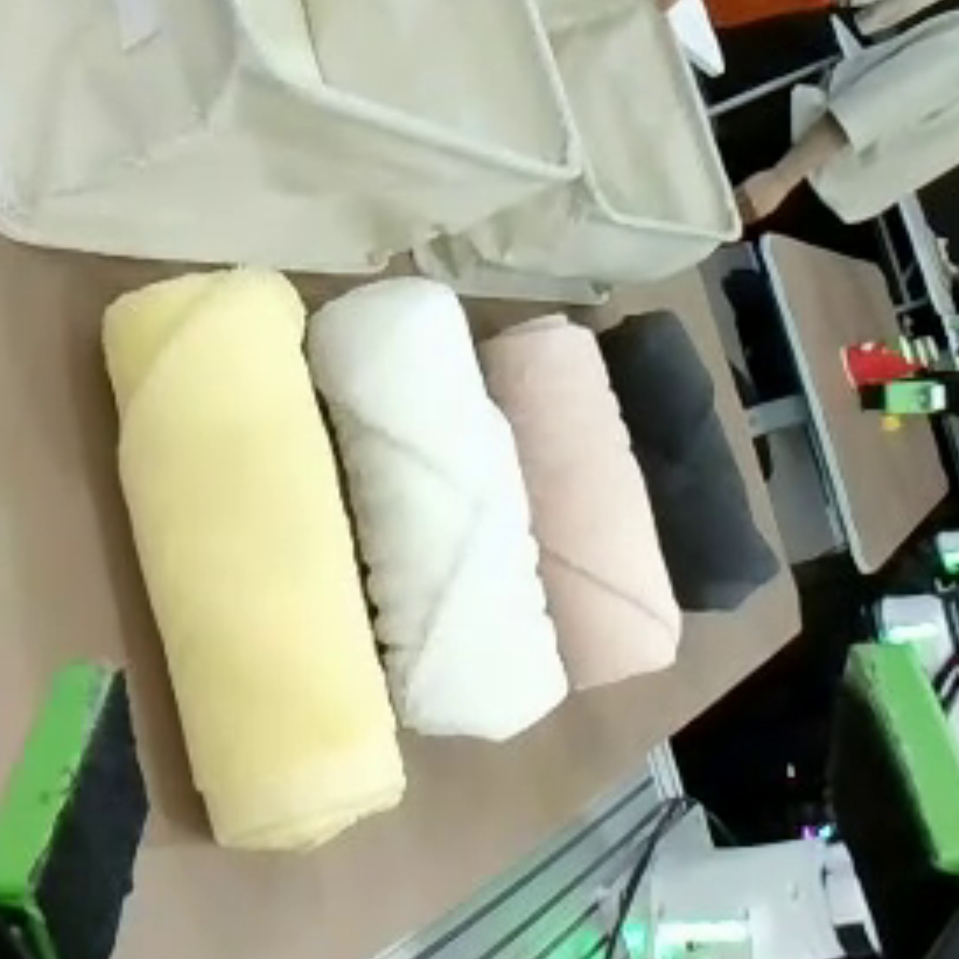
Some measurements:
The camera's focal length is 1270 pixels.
What does the yellow towel at (229,456) measure across?
Options: 16.1 cm | 34.0 cm | 7.6 cm | 3.6 cm
Answer: 7.6 cm
What is the longest measurement of the yellow towel at (229,456)?
Options: 48.5 cm | 73.8 cm | 21.0 cm | 31.9 cm
Answer: 21.0 cm
